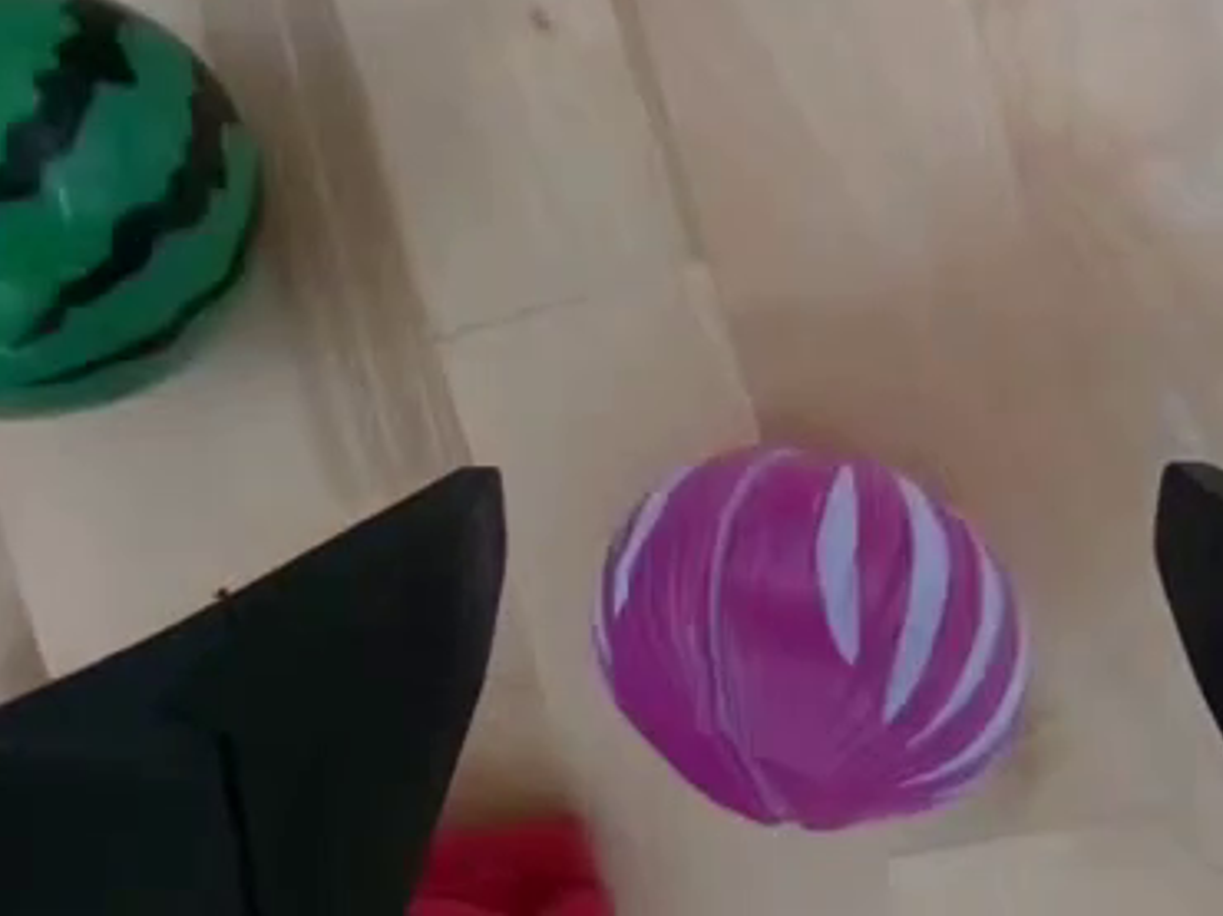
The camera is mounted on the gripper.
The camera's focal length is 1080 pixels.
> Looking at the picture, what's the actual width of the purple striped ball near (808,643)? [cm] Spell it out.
five centimetres
